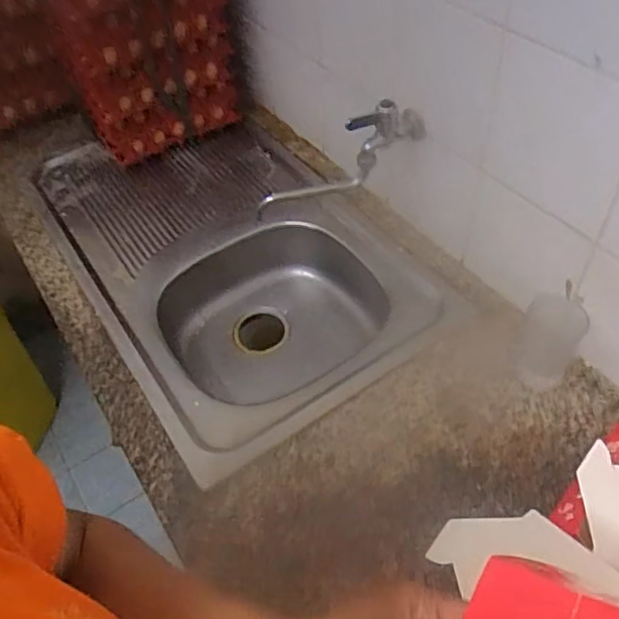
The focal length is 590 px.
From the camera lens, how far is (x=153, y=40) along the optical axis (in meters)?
1.114

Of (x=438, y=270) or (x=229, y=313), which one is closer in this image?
(x=438, y=270)

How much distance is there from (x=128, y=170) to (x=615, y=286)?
0.963 meters

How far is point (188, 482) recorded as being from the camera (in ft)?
2.604

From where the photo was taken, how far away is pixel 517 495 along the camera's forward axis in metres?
0.740

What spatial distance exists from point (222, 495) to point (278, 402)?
16.7 centimetres

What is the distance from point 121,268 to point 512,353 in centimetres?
70.8

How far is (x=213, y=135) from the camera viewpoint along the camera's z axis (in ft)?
4.282

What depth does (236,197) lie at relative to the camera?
1.204 meters

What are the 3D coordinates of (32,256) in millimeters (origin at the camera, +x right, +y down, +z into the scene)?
(-515, -99, 1096)

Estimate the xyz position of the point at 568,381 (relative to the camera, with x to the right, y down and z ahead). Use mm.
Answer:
(369, 103, 840)

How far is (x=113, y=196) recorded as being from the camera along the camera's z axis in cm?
124.5

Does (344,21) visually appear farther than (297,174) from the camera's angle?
No

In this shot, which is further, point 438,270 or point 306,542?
point 438,270

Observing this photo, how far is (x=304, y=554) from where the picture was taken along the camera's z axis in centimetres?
72.9

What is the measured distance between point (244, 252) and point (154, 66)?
15.73 inches

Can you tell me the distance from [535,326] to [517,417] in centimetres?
13.4

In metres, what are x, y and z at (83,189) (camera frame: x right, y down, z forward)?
(-0.485, -0.258, 1.261)

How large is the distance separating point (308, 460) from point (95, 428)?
120.3 cm

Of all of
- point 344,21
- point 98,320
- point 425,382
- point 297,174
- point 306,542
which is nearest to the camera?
point 306,542

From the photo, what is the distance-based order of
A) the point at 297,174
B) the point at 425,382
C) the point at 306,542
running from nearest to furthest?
the point at 306,542, the point at 425,382, the point at 297,174

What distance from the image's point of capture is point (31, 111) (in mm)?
1356

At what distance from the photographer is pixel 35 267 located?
1.083 metres
